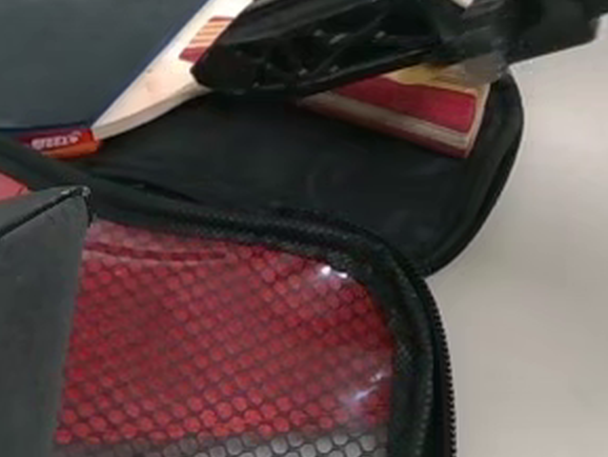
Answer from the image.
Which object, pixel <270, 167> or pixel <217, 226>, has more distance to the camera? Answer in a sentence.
Of pixel <270, 167> and pixel <217, 226>, the camera is farther from pixel <270, 167>.
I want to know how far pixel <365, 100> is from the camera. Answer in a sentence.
The distance from the camera to pixel <365, 100> is 24.5 cm.
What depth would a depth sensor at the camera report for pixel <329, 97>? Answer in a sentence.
Pixel <329, 97> is at a depth of 25.1 cm.
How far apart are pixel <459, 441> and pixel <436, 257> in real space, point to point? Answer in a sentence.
The real-world distance between pixel <459, 441> and pixel <436, 257> is approximately 5.2 cm.
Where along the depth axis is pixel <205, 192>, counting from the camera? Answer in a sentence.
Relative to the camera, pixel <205, 192> sits at a depth of 23.5 cm.
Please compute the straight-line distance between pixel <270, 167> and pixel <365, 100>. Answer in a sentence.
The Euclidean distance from pixel <270, 167> to pixel <365, 100> measures 3.4 cm.
